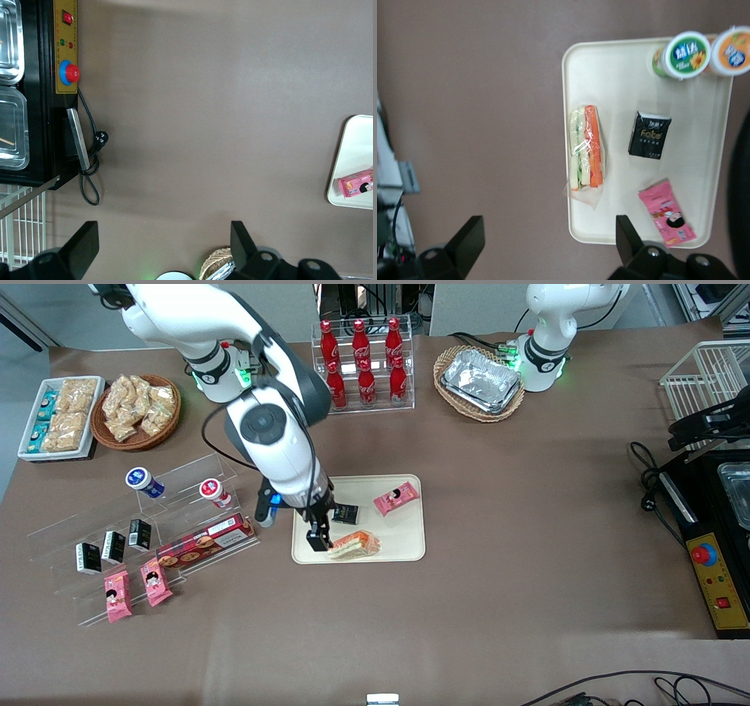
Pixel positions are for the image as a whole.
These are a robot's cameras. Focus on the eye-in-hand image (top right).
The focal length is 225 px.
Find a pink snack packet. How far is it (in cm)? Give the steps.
Pixel: (666, 213)
Opposite edges: (652, 185), (680, 242)
Apparent span = sqrt((680 - 652)^2 + (242 - 185)^2) = 64 px
Physical span: about 11.3 cm
Depth = focal length * physical span / apparent span = 225 * 11.3 / 64 = 39.7 cm
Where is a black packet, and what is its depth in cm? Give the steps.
Pixel: (649, 136)
Opposite edges: (644, 157), (654, 116)
Apparent span = sqrt((654 - 644)^2 + (157 - 116)^2) = 42 px
Physical span: about 6.9 cm
Depth = focal length * physical span / apparent span = 225 * 6.9 / 42 = 37.0 cm
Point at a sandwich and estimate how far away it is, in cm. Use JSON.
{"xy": [586, 155], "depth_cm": 37.4}
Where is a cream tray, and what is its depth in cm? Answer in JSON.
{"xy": [609, 88], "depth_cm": 38.0}
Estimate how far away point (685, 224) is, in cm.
38.7
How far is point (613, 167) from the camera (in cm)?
41.6
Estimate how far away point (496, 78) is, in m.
0.403
